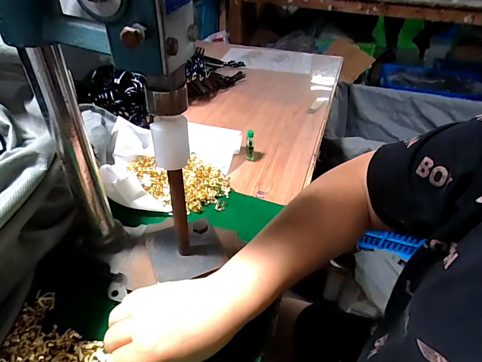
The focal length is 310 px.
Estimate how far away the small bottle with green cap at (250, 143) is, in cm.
54.3
